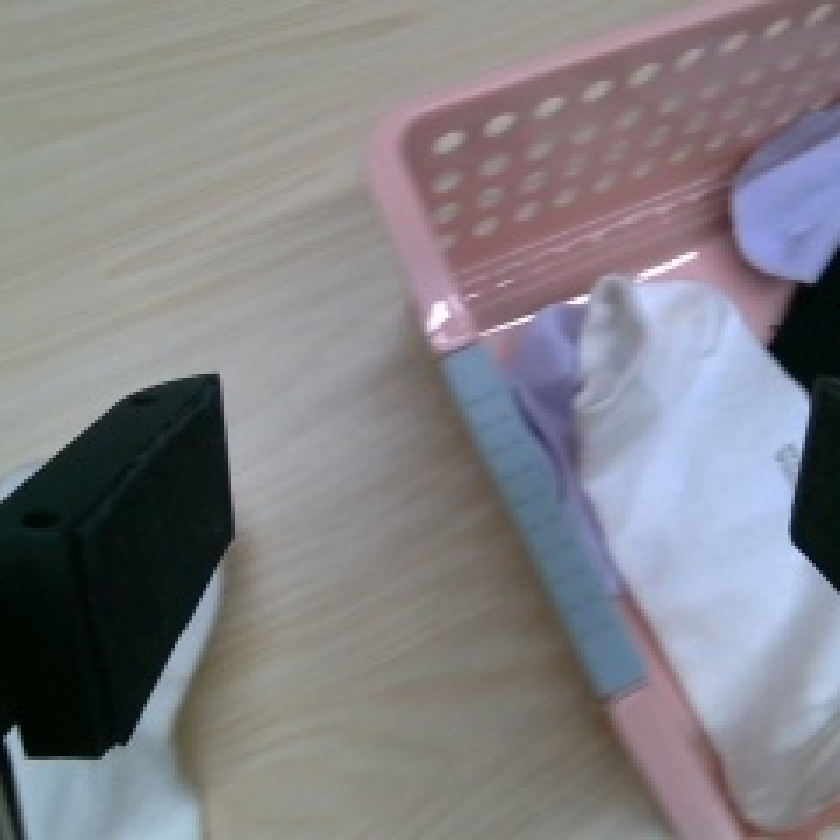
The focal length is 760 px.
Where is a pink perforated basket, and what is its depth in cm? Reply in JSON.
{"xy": [554, 169], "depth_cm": 23.6}
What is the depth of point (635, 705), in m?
0.15
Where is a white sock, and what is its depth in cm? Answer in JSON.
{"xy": [691, 407], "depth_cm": 24.0}
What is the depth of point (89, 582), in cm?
7.0
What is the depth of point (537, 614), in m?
0.23
